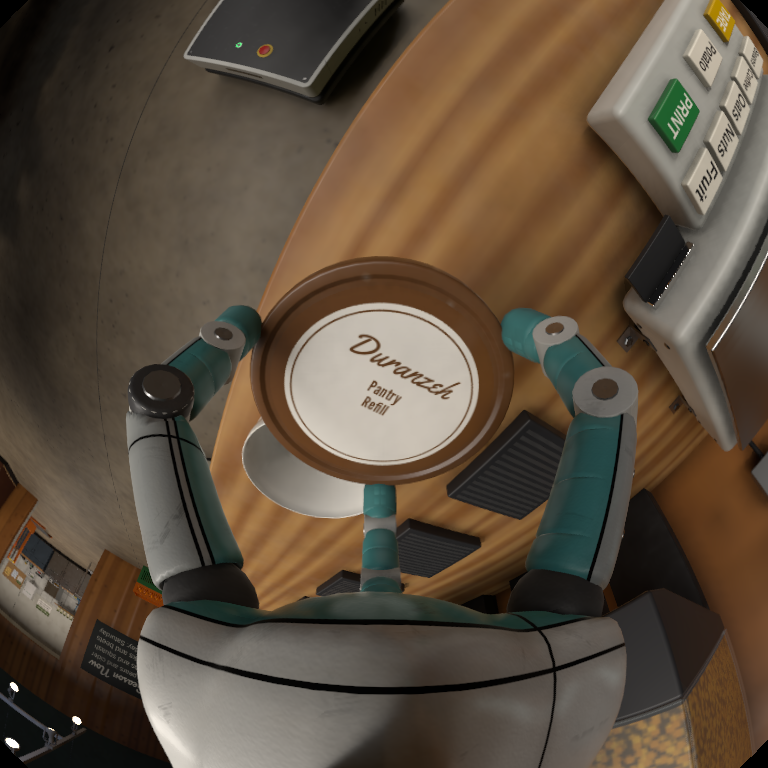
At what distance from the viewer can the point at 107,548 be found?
3.06 m

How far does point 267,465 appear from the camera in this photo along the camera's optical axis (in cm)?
24.3

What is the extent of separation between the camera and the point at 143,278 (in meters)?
1.08

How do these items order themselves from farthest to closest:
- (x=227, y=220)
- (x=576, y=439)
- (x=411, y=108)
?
(x=227, y=220) > (x=411, y=108) > (x=576, y=439)

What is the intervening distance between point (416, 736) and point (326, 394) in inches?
4.93

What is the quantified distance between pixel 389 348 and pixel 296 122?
3.780ft

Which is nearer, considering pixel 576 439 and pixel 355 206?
pixel 576 439

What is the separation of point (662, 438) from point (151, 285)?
5.678ft

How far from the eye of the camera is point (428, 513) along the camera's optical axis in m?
0.41

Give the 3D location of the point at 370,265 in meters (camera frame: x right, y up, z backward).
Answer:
(-0.005, 0.040, -0.102)

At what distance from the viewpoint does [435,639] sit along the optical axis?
2.2 cm

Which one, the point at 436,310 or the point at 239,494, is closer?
the point at 436,310

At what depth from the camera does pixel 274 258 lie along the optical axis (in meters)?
1.07

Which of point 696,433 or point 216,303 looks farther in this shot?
point 216,303

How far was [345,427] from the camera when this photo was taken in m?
0.14

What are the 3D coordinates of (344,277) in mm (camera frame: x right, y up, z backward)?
(-14, 37, -105)

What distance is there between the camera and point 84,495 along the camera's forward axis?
86.65 inches

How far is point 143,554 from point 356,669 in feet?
15.56

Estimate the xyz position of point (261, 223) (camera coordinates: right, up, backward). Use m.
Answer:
(-0.449, 0.589, -0.995)

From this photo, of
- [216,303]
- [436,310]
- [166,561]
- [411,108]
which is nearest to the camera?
[166,561]

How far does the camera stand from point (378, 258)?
104 millimetres

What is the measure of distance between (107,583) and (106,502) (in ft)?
7.50

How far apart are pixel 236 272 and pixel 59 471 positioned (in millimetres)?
3391
